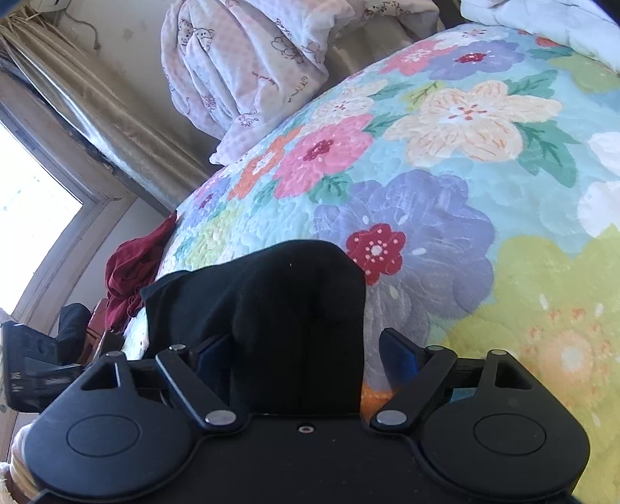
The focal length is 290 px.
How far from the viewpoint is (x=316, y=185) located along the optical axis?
0.288 m

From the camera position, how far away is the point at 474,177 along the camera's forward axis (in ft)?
0.525

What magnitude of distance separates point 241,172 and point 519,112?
1.679 feet

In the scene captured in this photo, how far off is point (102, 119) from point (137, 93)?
0.342 m

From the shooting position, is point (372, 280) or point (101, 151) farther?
point (101, 151)

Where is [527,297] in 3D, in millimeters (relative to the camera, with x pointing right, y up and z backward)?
(100, -12, -102)

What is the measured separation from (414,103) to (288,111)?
0.411m

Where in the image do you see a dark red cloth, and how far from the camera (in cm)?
(136, 267), 57.1 cm

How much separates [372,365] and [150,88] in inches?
61.13

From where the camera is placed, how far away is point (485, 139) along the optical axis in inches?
6.68

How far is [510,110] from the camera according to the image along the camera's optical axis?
0.546ft

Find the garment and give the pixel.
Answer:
(279, 310)

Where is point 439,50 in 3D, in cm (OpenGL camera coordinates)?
(21.7, 35.6, -33.0)

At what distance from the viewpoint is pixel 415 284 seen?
0.148 m

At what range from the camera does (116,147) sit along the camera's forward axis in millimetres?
920

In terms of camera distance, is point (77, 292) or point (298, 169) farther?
point (77, 292)

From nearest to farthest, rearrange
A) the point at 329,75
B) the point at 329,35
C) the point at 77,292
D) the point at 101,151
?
the point at 329,35
the point at 329,75
the point at 77,292
the point at 101,151

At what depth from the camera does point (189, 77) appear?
0.733 m

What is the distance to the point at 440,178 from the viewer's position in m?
0.180
